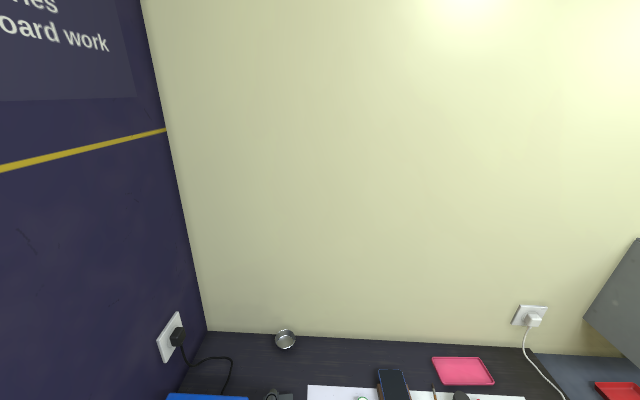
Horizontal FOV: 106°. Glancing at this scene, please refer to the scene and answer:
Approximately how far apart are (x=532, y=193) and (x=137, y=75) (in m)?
0.922

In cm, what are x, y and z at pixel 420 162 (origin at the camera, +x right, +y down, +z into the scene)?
(24.1, -9.0, 58.4)

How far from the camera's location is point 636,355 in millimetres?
636

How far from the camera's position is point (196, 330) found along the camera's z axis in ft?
2.502

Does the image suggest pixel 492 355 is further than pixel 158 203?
Yes

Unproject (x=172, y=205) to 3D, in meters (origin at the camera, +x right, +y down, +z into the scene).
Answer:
(-0.366, 0.014, 0.606)

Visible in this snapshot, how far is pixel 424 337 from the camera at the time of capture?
829mm

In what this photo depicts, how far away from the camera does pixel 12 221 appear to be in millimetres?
293

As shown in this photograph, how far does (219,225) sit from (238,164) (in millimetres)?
189

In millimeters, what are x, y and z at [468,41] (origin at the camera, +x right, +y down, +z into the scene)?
(294, -314, 483)

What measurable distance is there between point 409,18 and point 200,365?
3.364 feet

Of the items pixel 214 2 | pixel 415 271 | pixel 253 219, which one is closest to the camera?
pixel 214 2

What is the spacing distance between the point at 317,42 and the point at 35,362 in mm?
671

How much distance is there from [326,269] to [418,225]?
0.289 meters

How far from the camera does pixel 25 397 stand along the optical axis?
0.315 m

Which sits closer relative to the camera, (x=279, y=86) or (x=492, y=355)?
(x=279, y=86)

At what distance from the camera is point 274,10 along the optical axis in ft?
1.544

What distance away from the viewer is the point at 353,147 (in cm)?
57.4

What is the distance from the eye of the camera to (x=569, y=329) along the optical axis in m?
0.797

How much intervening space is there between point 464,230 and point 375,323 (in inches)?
16.32

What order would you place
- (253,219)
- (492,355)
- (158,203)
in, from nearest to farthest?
(158,203), (253,219), (492,355)

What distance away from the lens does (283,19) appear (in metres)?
0.476

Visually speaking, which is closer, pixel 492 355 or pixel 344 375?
pixel 344 375
